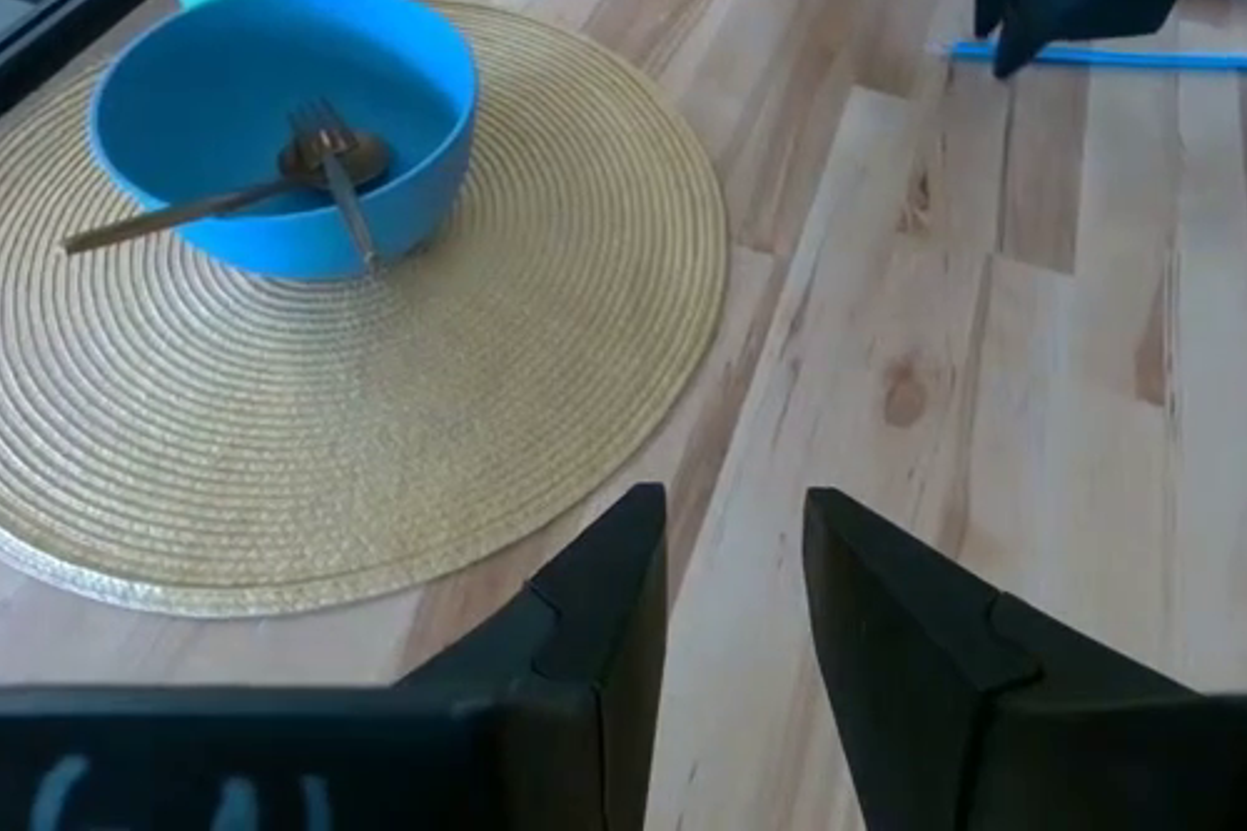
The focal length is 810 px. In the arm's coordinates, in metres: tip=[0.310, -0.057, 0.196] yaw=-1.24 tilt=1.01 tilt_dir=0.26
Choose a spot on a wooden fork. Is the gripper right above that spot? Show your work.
Wooden fork: at (330, 168)
Where the gripper would land: (641, 810)
Gap right in the image ≈ -0.133 m
Gap up in the image ≈ 0.205 m
Image right, in the arm's axes = (cos(yaw), sin(yaw)) = (cos(-1.24), sin(-1.24)) = (0.325, -0.946)
Image up, in the arm's axes = (-sin(yaw), cos(yaw)) = (0.946, 0.325)
Move = gap right * image right + gap up * image up = -0.133 * (0.325, -0.946) + 0.205 * (0.946, 0.325) = (0.151, 0.192) m
Target = tip + move = (0.310, -0.057) + (0.151, 0.192) = (0.461, 0.135) m
Distance to move = sqrt(0.151^2 + 0.192^2) = 0.244 m
Lined up (within 0.02 m)? 0.244 >= 0.02, so no
